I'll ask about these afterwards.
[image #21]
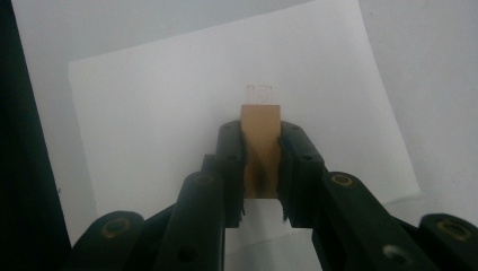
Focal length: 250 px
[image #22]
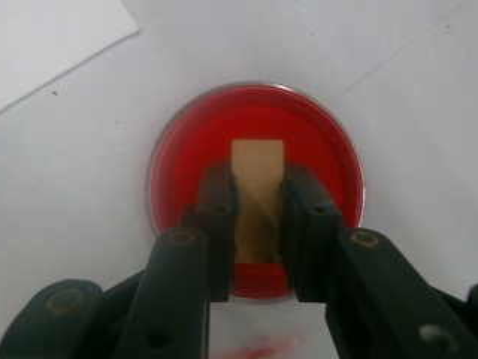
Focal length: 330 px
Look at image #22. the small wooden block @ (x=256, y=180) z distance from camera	9.4cm
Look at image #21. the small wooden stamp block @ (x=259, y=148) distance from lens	9.3cm
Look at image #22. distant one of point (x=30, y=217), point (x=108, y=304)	Point (x=30, y=217)
